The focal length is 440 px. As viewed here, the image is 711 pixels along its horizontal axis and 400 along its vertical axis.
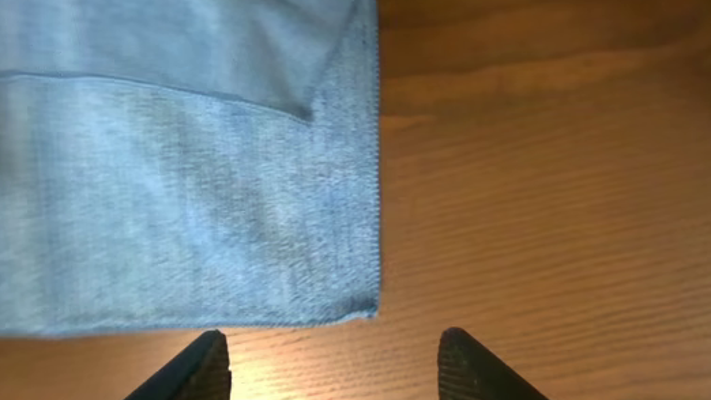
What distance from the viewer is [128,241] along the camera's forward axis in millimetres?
224

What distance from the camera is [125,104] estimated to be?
22.0 cm

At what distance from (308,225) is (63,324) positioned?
141 millimetres

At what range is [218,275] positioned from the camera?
0.227 meters

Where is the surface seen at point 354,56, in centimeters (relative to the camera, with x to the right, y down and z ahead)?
(-0.1, -7.3, 22.5)

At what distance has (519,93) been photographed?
0.757 ft

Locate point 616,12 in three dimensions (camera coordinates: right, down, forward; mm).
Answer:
(132, -95, 231)

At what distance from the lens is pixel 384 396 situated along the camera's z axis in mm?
235

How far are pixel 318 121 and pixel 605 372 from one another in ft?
0.657

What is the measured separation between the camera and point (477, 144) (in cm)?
23.1

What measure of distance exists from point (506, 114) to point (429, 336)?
4.79 inches

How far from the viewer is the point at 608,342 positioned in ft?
0.784

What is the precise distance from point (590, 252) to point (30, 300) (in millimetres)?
296

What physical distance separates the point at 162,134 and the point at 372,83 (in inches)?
4.36

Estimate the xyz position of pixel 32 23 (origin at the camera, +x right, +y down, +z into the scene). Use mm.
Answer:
(-167, -91, 216)

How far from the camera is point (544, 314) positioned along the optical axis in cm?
23.7

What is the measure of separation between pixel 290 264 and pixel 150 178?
0.279 feet

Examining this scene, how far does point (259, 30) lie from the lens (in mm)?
221
